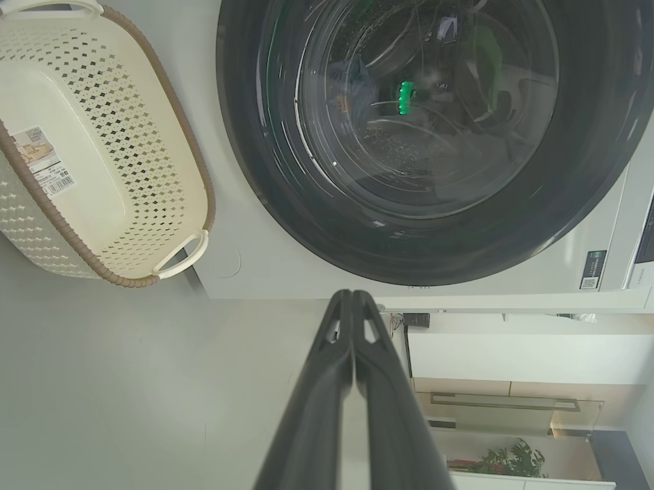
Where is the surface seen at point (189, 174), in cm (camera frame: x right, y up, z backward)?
(-19.3, 9.8, -47.6)

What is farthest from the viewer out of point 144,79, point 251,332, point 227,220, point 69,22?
point 251,332

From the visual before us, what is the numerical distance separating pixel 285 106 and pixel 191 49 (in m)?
0.132

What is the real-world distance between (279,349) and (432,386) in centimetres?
286.6

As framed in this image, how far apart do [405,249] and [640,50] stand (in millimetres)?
294

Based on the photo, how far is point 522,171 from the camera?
14.21 inches

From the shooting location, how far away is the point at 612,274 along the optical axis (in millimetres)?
389

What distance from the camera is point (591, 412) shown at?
2871 millimetres

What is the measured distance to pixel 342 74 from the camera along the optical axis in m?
0.396

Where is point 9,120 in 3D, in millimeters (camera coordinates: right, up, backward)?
(-350, 138, -367)

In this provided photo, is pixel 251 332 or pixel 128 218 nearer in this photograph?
pixel 128 218

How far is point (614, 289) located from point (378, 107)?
1.239 feet

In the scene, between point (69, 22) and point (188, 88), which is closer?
point (69, 22)

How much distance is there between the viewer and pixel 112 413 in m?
0.476

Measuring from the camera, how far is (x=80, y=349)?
1.439 feet

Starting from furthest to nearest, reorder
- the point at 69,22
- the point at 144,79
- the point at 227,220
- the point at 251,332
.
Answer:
the point at 251,332 > the point at 227,220 > the point at 144,79 > the point at 69,22

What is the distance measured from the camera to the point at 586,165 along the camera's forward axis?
315mm

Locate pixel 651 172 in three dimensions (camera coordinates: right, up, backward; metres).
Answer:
(0.341, 0.076, -0.320)

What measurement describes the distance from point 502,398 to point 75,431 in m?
3.583

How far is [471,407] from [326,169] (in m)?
3.596

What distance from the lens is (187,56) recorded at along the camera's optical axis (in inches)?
15.96

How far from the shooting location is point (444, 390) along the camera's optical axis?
327.8 cm
